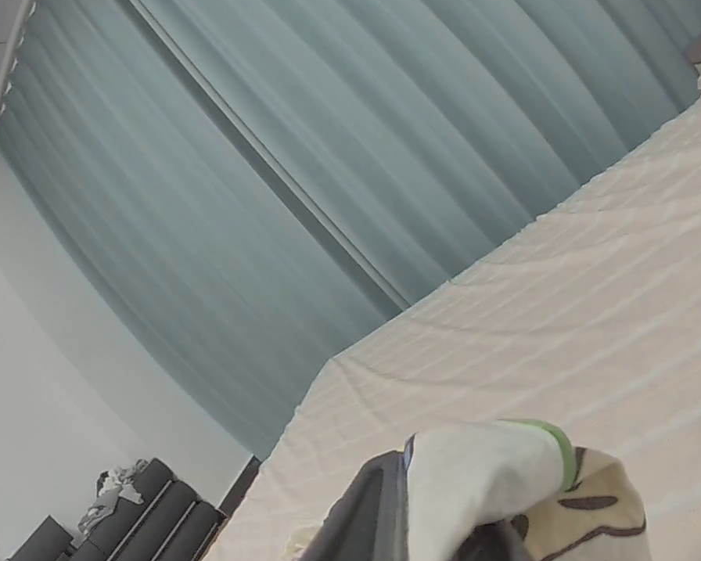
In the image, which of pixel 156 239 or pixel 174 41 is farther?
pixel 156 239

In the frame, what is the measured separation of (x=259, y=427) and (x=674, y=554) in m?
2.39

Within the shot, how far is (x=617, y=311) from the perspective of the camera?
490 mm

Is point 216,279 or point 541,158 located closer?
point 541,158

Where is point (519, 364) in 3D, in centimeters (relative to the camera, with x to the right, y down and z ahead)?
(26.0, 13.4, 59.4)

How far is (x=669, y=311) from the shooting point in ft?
1.32

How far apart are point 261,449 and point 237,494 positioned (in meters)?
0.32

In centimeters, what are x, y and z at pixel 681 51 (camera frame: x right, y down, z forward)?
(106.2, -73.6, 92.3)

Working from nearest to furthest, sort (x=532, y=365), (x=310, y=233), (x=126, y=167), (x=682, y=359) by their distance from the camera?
1. (x=682, y=359)
2. (x=532, y=365)
3. (x=310, y=233)
4. (x=126, y=167)

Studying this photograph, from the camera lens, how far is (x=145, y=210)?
6.282 ft

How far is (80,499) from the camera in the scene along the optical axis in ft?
6.58

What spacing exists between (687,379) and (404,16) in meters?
1.28

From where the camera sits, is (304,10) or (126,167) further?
(126,167)

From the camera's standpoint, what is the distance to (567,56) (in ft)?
3.35

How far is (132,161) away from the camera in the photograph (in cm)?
181.5

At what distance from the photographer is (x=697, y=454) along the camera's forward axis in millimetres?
258

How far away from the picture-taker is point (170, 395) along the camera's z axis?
2408mm

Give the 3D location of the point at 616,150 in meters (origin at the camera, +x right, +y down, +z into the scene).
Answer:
(0.845, -0.408, 1.083)

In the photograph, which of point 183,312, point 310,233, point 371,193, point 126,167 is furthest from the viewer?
point 183,312

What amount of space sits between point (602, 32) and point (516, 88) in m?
0.33

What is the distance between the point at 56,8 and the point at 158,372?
2.15 metres

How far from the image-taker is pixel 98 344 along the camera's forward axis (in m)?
2.27

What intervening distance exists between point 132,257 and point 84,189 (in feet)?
1.59
